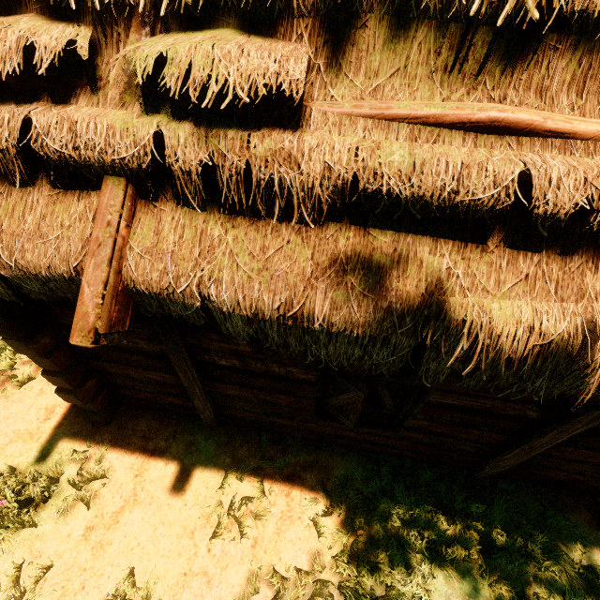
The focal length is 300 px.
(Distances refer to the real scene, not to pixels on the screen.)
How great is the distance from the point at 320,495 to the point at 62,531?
330 centimetres

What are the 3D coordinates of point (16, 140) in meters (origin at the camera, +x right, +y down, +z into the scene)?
(-1.74, -0.98, 1.84)

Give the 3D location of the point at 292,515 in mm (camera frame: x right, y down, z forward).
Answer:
(-106, 2859, 3986)

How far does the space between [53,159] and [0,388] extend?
5.23 m

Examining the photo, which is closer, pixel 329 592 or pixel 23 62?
pixel 23 62

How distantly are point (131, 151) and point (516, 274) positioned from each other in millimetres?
2373

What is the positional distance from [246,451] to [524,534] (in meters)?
3.83

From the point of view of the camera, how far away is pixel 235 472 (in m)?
4.30

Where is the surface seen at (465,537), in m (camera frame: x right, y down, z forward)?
(2.10, 3.02, 3.81)

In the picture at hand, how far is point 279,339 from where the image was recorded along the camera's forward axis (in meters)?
2.10

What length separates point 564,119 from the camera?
1637mm

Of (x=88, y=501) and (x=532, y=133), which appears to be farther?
(x=88, y=501)

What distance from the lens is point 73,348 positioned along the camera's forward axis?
3697 millimetres

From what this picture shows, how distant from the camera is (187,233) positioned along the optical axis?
1.92m

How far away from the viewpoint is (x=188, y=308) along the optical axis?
2025 mm

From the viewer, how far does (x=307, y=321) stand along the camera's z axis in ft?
6.23

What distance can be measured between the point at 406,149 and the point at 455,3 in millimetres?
881

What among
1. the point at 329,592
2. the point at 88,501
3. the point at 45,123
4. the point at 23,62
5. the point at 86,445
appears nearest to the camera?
the point at 45,123

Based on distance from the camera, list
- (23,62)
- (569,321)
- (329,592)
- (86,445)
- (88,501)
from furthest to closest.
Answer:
(86,445) > (88,501) > (329,592) > (23,62) > (569,321)

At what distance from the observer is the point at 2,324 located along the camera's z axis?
291 centimetres

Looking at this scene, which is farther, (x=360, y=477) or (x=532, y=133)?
(x=360, y=477)

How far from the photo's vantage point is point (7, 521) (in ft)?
12.1

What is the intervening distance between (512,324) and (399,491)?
11.9ft
